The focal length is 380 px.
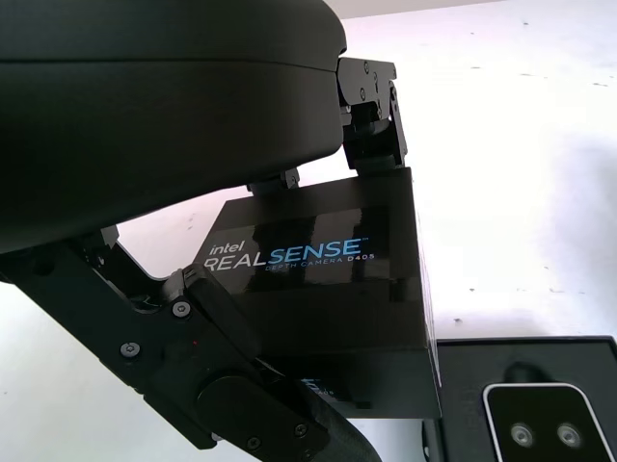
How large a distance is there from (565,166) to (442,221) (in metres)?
0.111

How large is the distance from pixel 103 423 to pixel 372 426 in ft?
0.509

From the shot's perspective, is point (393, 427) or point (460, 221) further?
point (460, 221)

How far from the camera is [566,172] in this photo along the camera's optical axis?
284mm

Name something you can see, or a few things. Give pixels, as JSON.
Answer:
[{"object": "black lid", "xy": [332, 294]}]

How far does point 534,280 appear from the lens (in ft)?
0.765

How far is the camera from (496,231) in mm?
260

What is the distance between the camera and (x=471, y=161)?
1.012 ft

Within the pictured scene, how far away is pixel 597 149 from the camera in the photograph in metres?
0.295

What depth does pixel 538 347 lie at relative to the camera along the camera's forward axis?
0.617ft

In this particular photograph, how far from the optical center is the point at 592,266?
0.765 feet

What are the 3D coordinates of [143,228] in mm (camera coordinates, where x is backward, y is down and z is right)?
(-320, 0, -141)

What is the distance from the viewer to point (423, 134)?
341 millimetres

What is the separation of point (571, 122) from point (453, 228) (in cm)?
16.1

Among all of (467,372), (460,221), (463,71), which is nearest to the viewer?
(467,372)

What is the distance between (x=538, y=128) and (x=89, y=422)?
39.7cm

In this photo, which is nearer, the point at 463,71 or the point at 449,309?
the point at 449,309

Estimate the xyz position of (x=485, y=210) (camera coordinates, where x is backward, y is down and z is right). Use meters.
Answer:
(-0.273, -0.013, 0.128)
